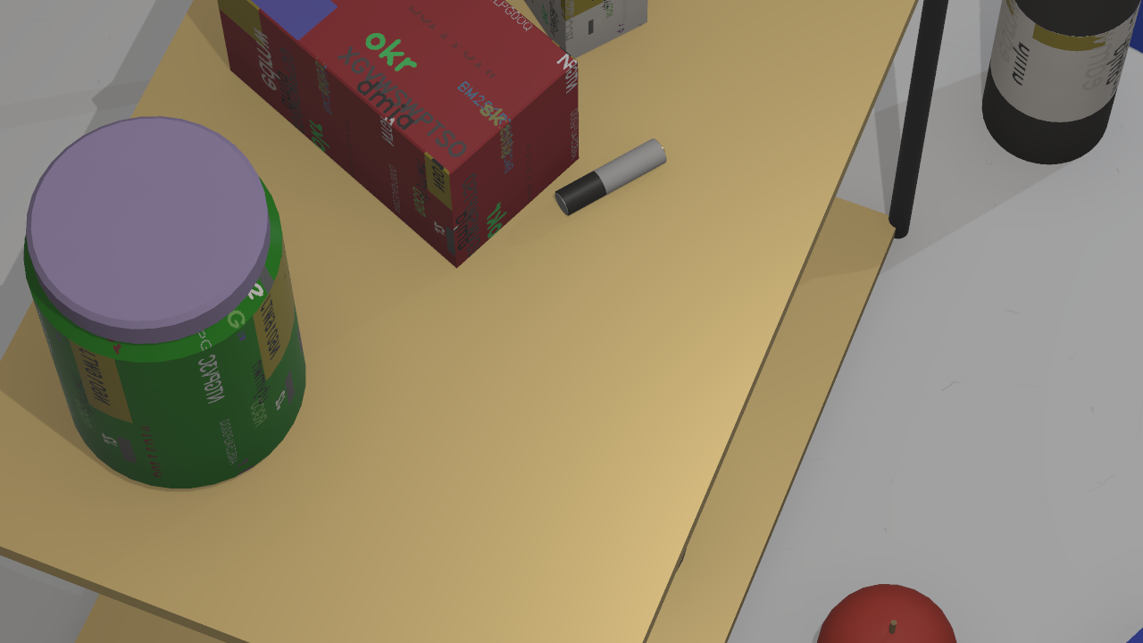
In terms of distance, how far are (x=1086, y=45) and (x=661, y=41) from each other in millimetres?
261

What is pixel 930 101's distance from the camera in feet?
4.83

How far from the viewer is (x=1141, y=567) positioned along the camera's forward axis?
1.51 meters

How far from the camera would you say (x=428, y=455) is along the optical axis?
1247 mm

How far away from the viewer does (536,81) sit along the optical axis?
48.49 inches

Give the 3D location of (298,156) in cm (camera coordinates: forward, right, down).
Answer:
(130.3, -10.4, -6.3)

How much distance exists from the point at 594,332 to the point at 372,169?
0.337ft

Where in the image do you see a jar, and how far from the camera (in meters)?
(166, 301), 1.129 meters

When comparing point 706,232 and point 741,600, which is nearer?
point 706,232

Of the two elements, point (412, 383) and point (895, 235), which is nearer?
point (412, 383)

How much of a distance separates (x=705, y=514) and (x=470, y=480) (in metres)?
0.28

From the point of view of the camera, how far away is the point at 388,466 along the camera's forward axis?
49.01 inches

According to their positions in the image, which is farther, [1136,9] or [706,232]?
[1136,9]

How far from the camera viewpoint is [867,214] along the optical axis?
1.57 metres

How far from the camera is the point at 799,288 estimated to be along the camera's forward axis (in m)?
1.56

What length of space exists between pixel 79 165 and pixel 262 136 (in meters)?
0.16

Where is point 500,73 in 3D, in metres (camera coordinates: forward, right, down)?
(1.233, -0.026, -0.090)

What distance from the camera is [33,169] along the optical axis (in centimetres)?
160.0
